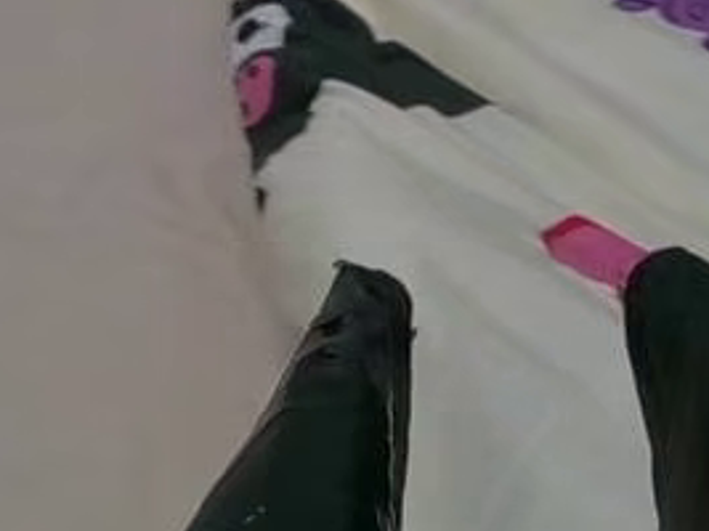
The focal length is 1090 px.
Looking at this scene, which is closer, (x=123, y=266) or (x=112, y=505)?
(x=112, y=505)

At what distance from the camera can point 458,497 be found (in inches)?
13.99

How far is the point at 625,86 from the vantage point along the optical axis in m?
0.54

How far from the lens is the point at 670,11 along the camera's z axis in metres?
0.58

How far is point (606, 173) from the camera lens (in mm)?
490

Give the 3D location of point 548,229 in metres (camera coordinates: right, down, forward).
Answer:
(0.079, -0.015, 0.442)

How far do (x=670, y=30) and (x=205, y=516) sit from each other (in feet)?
1.77

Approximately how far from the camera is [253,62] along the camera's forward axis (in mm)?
562

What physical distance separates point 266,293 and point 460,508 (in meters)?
0.22

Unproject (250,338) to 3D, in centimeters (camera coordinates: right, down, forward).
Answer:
(-5.0, 3.5, 53.5)

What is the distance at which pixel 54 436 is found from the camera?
0.52m

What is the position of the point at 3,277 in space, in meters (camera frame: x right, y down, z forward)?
(-0.186, 0.006, 0.584)

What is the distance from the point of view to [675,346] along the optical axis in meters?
0.09

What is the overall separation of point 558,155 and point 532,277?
0.11m

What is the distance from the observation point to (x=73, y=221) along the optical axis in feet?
1.98

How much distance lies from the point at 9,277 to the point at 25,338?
0.04m

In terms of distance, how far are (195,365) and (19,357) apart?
0.09 meters

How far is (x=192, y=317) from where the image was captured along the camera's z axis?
55.0cm

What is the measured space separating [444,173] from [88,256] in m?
0.22
